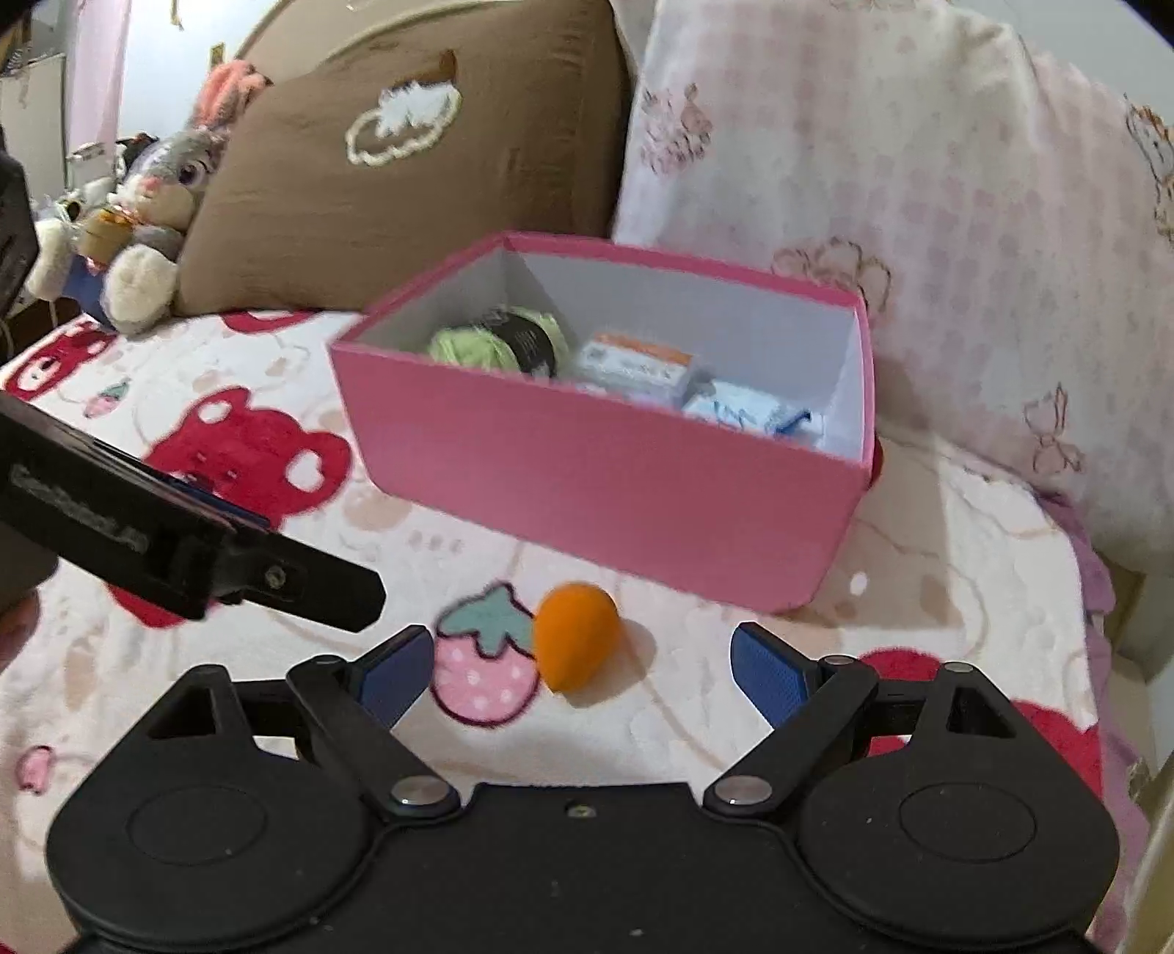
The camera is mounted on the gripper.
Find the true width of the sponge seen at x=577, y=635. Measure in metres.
0.041m
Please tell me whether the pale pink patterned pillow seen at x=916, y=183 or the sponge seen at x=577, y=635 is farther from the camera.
the pale pink patterned pillow
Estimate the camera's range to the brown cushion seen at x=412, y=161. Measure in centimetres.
41.0cm
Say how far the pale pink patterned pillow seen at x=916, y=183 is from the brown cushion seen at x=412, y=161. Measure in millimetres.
419mm
